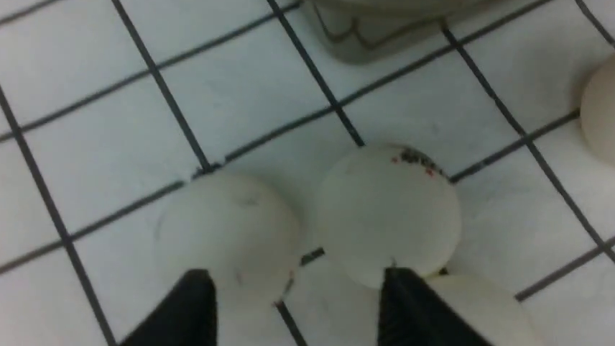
**Straight-line distance, the surface at <118, 66> to the surface at <401, 150>?**
0.101 m

**What is the true 3D distance from the surface at <466, 167> to the surface at <230, 206>?**
0.075 m

**Find the depth of the surface at <118, 304>.**
0.187 m

